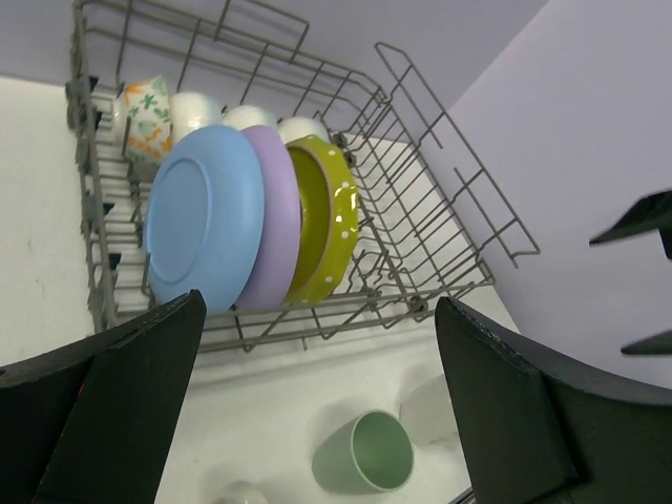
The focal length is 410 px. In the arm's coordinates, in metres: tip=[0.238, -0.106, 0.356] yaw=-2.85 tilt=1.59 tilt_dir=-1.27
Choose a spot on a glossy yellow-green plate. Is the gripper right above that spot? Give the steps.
Glossy yellow-green plate: at (328, 189)
Spot straight below the gripper: (139, 479)
Error right in the image ~ 0.063 m
Error up in the image ~ 0.217 m
Image right, in the arm's axes = (cos(yaw), sin(yaw)) = (cos(-2.85), sin(-2.85)) = (-0.958, -0.287)
Image up, in the arm's axes = (-sin(yaw), cos(yaw)) = (0.287, -0.958)
Move = error right * image right + error up * image up = 0.063 * (-0.958, -0.287) + 0.217 * (0.287, -0.958) = (0.002, -0.226) m
New position = tip + move = (0.238, -0.106) + (0.002, -0.226) = (0.240, -0.332) m
Length of the move = sqrt(0.002**2 + (-0.226)**2) = 0.226 m
Lined up (within 0.02 m)? 0.226 >= 0.02, so no
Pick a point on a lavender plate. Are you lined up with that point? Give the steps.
Lavender plate: at (269, 282)
Spot straight below the gripper: (139, 479)
Error right in the image ~ 0.035 m
Error up in the image ~ 0.125 m
Image right, in the arm's axes = (cos(yaw), sin(yaw)) = (cos(-2.85), sin(-2.85)) = (-0.958, -0.287)
Image up, in the arm's axes = (-sin(yaw), cos(yaw)) = (0.287, -0.958)
Move = error right * image right + error up * image up = 0.035 * (-0.958, -0.287) + 0.125 * (0.287, -0.958) = (0.002, -0.130) m
New position = tip + move = (0.238, -0.106) + (0.002, -0.130) = (0.240, -0.236) m
Length of the move = sqrt(0.002**2 + (-0.130)**2) = 0.130 m
Lined up (within 0.02 m)? 0.130 >= 0.02, so no
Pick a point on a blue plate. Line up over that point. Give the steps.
Blue plate: at (204, 225)
Spot straight below the gripper: (139, 479)
Error right in the image ~ -0.030 m (measured parallel to the ground, though from here the point appears right of the landing spot)
Error up in the image ~ 0.157 m
Image right, in the arm's axes = (cos(yaw), sin(yaw)) = (cos(-2.85), sin(-2.85)) = (-0.958, -0.287)
Image up, in the arm's axes = (-sin(yaw), cos(yaw)) = (0.287, -0.958)
Move = error right * image right + error up * image up = -0.030 * (-0.958, -0.287) + 0.157 * (0.287, -0.958) = (0.074, -0.142) m
New position = tip + move = (0.238, -0.106) + (0.074, -0.142) = (0.312, -0.248) m
Length of the move = sqrt(0.074**2 + (-0.142)**2) = 0.160 m
Lined up already (within 0.02 m)? 0.160 >= 0.02, so no
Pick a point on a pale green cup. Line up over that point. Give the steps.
Pale green cup: at (383, 446)
Spot straight below the gripper: (139, 479)
Error right in the image ~ 0.234 m
Error up in the image ~ 0.051 m
Image right, in the arm's axes = (cos(yaw), sin(yaw)) = (cos(-2.85), sin(-2.85)) = (-0.958, -0.287)
Image up, in the arm's axes = (-sin(yaw), cos(yaw)) = (0.287, -0.958)
Move = error right * image right + error up * image up = 0.234 * (-0.958, -0.287) + 0.051 * (0.287, -0.958) = (-0.210, -0.116) m
New position = tip + move = (0.238, -0.106) + (-0.210, -0.116) = (0.028, -0.222) m
Length of the move = sqrt((-0.210)**2 + (-0.116)**2) = 0.240 m
Lined up already (within 0.02 m)? 0.240 >= 0.02, so no
